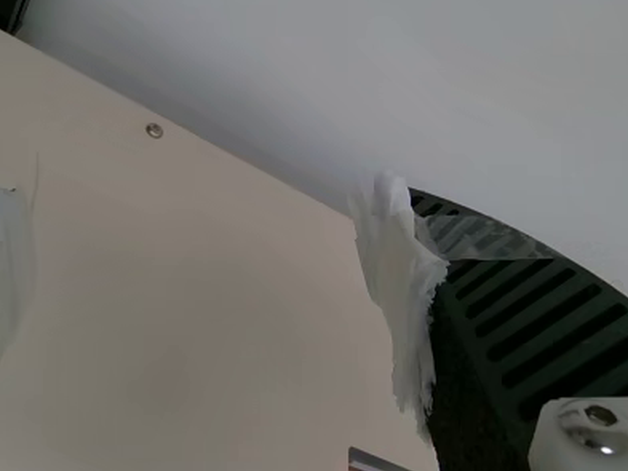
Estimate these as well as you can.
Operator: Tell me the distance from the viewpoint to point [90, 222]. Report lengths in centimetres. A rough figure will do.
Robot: 39
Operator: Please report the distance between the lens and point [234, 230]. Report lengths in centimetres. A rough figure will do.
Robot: 46
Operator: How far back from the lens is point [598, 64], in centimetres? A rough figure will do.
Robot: 49
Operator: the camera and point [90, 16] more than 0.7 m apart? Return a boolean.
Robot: False
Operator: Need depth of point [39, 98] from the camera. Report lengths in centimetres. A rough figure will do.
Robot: 42
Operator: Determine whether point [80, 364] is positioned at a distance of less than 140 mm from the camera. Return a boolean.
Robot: False
